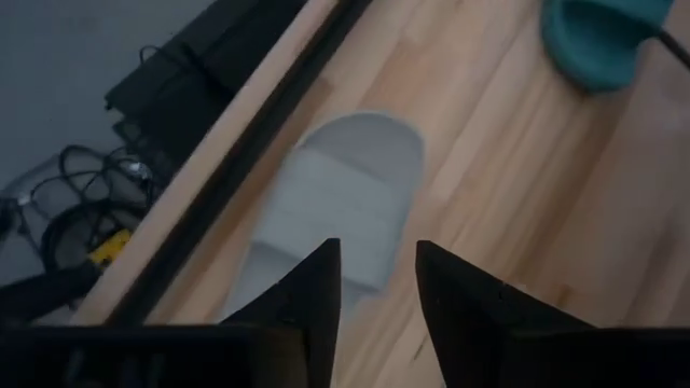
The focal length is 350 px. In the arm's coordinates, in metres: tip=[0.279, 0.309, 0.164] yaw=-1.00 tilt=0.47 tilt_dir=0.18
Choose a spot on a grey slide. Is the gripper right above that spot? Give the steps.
Grey slide: pixel (340, 199)
Spot straight below the gripper: (319, 239)
Offset right in the picture ≈ 0.006 m
Offset up in the picture ≈ 0.027 m
Picture right, in the arm's axes = (cos(yaw), sin(yaw)) = (cos(-1.00), sin(-1.00)) = (0.540, -0.841)
Picture up, in the arm's axes = (-sin(yaw), cos(yaw)) = (0.841, 0.540)
Move = offset right · picture right + offset up · picture up = 0.006 · (0.540, -0.841) + 0.027 · (0.841, 0.540) = (0.026, 0.010) m
Goal = tip + move = (0.279, 0.309) + (0.026, 0.010) = (0.305, 0.319) m
Length of the move = √(0.026² + 0.010²) = 0.028 m
Lined up (within 0.02 m)? 0.028 ≥ 0.02, so no
